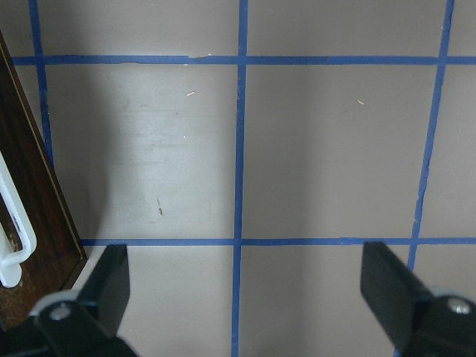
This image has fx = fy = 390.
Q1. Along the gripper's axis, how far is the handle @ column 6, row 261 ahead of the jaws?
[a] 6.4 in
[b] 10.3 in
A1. [a]

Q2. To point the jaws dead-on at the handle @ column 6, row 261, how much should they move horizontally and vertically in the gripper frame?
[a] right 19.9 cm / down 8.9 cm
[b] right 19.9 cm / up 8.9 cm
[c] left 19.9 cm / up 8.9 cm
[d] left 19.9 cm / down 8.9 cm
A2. [d]

